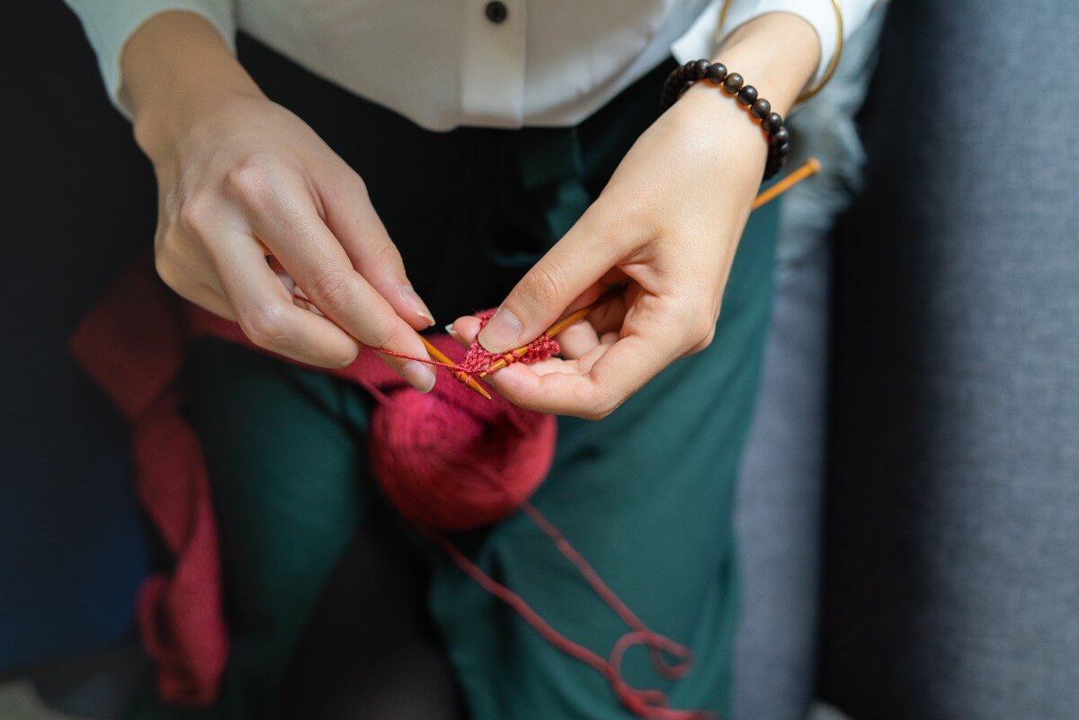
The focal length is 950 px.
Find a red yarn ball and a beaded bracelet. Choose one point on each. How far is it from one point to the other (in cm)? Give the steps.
Red yarn ball: at (458, 455), depth ~ 43.7 cm
Beaded bracelet: at (741, 96), depth ~ 40.1 cm
Offset across the image ~ 19.8 cm
Depth offset = 43.7 - 40.1 = 3.6 cm
Total distance = sqrt(offset across the image**2 + depth offset**2) = sqrt(19.8**2 + 3.6**2) = 20.1 cm
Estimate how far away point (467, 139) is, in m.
0.397
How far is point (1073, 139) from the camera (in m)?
0.603
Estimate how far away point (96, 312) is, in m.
0.429
